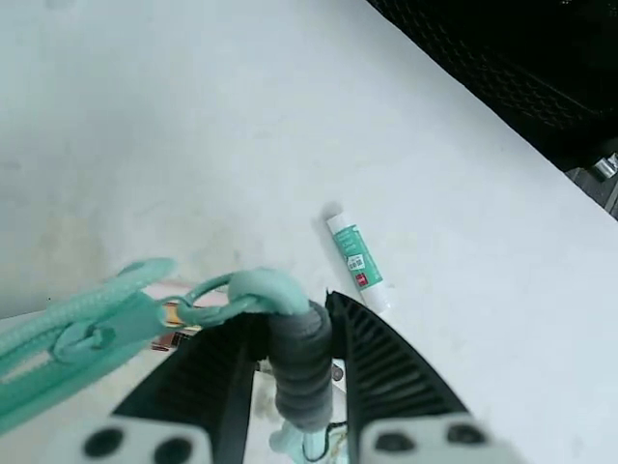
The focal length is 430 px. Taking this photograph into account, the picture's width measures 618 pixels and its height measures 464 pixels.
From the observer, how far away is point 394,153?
381 mm

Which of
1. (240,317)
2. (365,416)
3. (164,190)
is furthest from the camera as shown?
(164,190)

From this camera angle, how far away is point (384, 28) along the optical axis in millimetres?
408

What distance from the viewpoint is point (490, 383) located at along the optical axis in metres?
0.355

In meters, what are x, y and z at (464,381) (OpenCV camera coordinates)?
(0.117, 0.119, 0.350)

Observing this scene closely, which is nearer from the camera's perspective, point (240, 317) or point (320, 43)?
point (240, 317)

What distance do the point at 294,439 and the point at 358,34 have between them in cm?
36.0

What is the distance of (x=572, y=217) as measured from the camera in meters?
0.418

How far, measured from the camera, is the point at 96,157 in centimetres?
31.3

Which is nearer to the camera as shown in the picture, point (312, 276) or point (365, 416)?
point (365, 416)

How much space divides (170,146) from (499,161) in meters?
0.293

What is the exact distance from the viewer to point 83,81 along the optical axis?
0.323 m

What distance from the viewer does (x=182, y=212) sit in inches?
12.65

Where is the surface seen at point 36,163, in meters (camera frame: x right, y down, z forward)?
(-0.195, -0.047, 0.301)

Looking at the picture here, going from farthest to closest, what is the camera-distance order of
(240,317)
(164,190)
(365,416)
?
(164,190)
(240,317)
(365,416)

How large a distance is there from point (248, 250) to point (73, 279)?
0.386 feet

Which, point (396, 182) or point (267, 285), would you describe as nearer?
point (267, 285)

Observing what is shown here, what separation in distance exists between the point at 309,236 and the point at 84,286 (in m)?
0.161

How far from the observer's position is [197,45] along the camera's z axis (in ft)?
1.160

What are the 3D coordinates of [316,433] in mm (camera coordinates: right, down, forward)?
(-1, 63, 137)

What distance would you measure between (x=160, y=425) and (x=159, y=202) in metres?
0.264

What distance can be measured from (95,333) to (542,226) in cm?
39.6

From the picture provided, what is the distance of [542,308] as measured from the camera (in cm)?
38.5
